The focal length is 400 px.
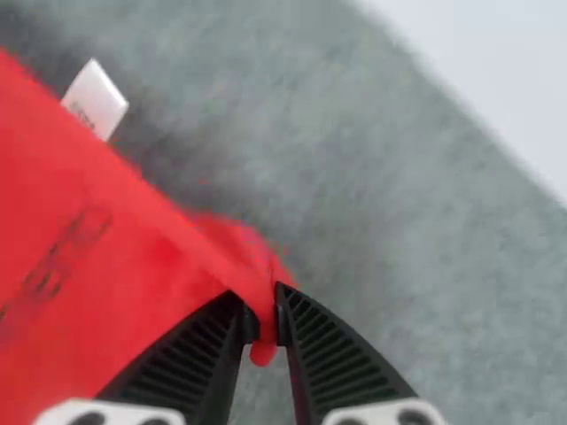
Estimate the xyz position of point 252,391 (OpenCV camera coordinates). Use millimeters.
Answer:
(-20, 89, 199)

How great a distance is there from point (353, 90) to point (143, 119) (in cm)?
12.5

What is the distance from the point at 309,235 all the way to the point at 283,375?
75mm

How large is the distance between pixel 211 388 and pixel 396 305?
0.183 m

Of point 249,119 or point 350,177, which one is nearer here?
point 249,119

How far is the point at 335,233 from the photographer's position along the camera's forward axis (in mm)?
228

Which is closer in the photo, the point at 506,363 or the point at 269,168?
the point at 269,168

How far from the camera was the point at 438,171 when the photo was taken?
0.273 m

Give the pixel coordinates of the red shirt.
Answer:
(107, 266)

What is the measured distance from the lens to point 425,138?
270 mm

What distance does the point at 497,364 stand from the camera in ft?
0.948

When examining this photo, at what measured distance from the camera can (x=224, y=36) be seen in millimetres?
205

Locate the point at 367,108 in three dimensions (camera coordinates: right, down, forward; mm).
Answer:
(47, -65, 248)

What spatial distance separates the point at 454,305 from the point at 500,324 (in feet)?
0.170

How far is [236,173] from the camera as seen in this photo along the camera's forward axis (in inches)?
7.96

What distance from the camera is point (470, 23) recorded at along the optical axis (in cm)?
25.1

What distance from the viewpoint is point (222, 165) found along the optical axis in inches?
7.83

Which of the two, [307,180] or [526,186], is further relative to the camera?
[526,186]
